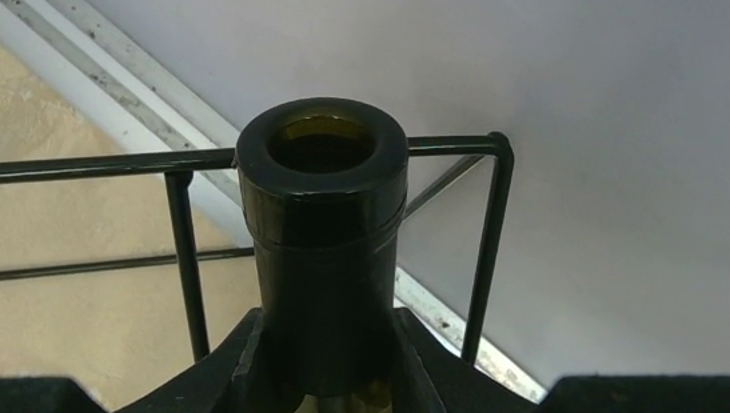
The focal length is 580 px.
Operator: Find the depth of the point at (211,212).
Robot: About 13.0 in.
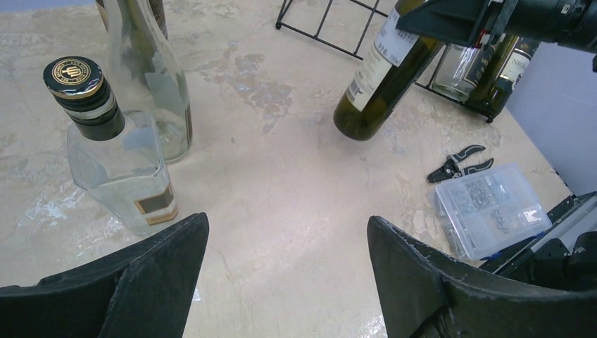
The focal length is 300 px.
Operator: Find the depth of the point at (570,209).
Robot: About 25.0 in.
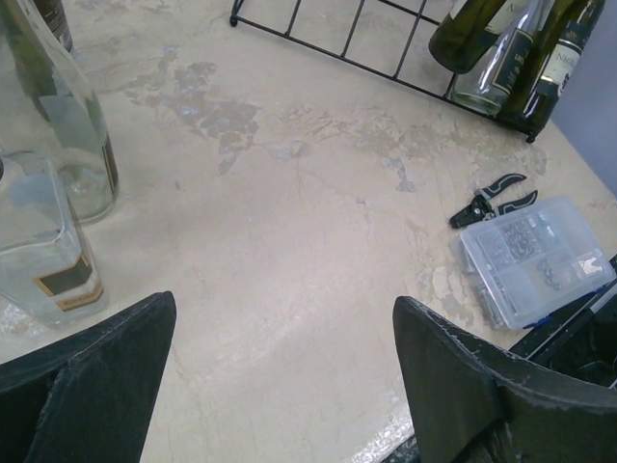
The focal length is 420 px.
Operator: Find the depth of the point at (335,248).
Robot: About 19.9 in.
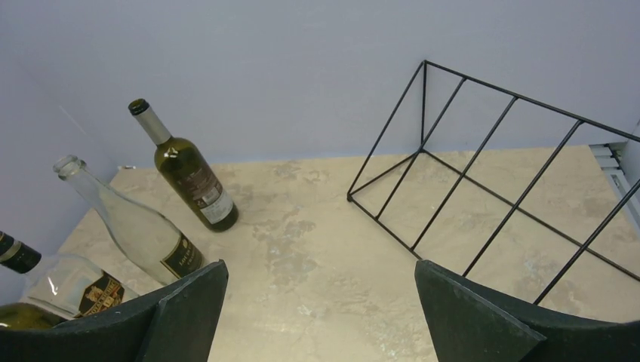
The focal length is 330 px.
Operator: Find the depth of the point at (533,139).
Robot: About 24.5 in.
